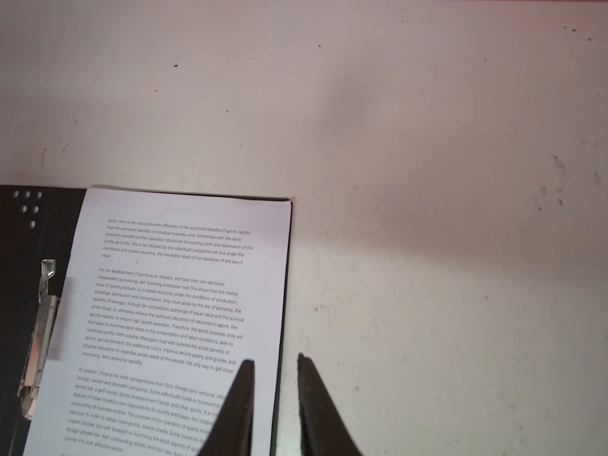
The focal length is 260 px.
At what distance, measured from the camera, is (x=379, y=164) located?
24.2cm

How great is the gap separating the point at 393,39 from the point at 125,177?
29.8 centimetres

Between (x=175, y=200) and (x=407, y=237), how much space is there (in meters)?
0.214

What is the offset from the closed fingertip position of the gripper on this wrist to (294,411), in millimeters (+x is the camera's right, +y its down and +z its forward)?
(4, 87, 111)

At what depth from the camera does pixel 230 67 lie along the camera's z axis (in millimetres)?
264

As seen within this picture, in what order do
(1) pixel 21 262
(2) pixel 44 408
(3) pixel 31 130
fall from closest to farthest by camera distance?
(2) pixel 44 408, (1) pixel 21 262, (3) pixel 31 130

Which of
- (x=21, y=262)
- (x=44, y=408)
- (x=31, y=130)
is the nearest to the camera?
(x=44, y=408)

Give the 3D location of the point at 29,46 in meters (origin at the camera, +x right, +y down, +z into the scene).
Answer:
(-0.338, -0.210, 0.275)

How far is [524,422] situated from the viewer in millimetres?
205

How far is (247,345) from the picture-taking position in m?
0.210

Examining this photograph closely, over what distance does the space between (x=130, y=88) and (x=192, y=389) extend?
0.295m

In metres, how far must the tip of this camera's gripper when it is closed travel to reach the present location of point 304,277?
0.130

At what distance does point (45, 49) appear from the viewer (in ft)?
0.897

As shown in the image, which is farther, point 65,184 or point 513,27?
point 513,27

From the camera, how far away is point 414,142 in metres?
0.245

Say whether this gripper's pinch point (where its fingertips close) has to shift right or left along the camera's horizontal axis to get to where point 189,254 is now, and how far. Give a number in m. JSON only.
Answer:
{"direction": "left", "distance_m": 0.094}

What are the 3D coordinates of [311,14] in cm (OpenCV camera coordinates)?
(0.6, -21.2, 27.3)

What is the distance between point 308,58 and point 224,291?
232 millimetres

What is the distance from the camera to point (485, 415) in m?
0.206

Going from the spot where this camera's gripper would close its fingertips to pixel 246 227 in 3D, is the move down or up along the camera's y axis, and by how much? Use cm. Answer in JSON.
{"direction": "up", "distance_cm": 5.0}

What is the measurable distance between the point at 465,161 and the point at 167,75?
1.008 ft

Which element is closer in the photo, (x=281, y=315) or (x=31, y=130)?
(x=281, y=315)

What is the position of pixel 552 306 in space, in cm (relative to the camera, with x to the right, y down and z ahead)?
(18.7, 5.6, 22.0)

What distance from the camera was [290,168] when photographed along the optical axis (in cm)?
24.2

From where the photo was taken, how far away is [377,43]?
0.265 m

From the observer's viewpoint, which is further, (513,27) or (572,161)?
(513,27)

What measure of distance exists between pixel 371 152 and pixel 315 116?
0.204 ft
